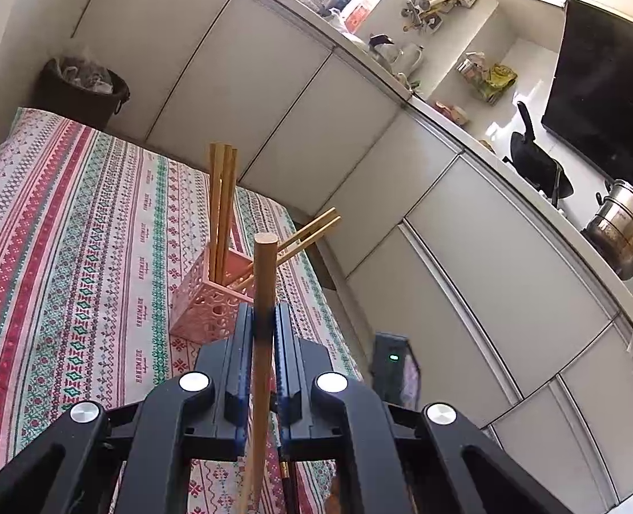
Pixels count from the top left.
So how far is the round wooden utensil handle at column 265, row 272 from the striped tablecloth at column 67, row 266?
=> Estimated: 13.3 inches.
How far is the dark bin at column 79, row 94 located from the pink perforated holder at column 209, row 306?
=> It comes to 28.0 inches.
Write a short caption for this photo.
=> A black gripper holds a wooden stick above a patterned tablecloth in a kitchen.
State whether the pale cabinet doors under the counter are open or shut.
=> They are shut.
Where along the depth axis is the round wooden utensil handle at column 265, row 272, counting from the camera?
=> Roughly 4.3 inches.
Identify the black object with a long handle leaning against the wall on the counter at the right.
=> It looks like a black frying pan.
